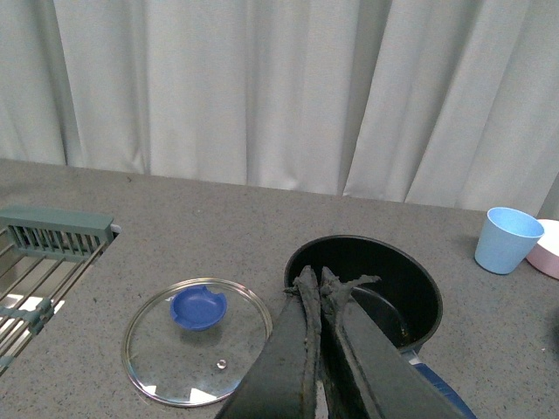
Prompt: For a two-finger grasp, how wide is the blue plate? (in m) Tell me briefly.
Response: Around 0.060 m, I'd say.

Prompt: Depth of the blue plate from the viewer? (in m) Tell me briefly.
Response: About 0.381 m.

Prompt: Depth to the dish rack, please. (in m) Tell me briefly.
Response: Roughly 0.608 m.

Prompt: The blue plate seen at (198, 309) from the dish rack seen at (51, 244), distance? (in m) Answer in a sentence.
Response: I'd say 0.391 m.

